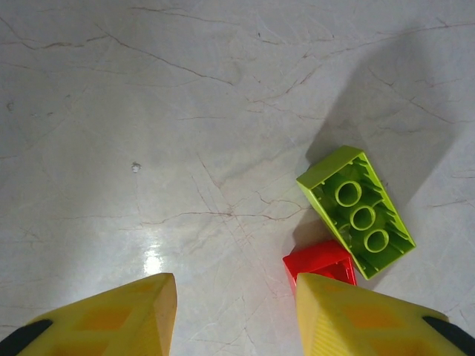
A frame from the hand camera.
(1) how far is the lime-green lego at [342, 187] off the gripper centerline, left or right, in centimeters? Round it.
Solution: Close to 5 centimetres to the right.
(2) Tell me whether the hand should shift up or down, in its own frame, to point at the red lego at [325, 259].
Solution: It's down.
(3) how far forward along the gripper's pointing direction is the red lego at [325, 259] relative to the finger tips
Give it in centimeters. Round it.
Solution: Close to 5 centimetres.
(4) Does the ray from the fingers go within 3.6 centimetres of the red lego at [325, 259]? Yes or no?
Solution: no
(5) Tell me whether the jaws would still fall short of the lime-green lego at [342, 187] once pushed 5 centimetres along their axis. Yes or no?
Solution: yes
